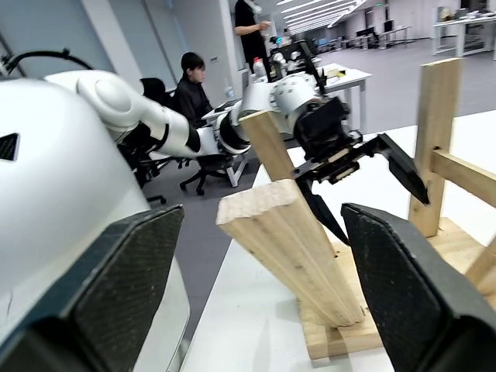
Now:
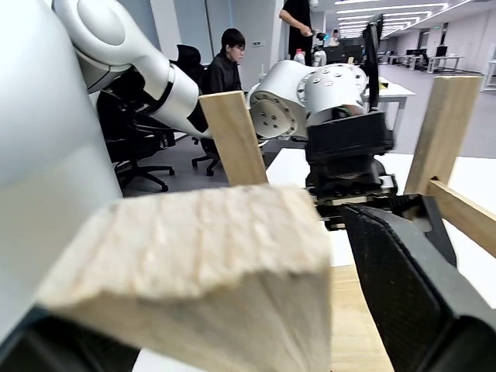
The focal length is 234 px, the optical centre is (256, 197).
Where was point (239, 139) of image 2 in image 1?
moved
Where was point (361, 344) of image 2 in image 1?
hidden
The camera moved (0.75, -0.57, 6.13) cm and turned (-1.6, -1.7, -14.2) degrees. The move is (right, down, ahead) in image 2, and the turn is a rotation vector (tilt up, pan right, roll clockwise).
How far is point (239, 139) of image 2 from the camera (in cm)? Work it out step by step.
Match in image 1: it moved, so can't triangulate
Depth by eye ≈ 23.8 cm
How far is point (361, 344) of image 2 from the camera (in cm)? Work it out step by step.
Match in image 1: hidden, so can't triangulate
Depth by eye ≈ 24.6 cm
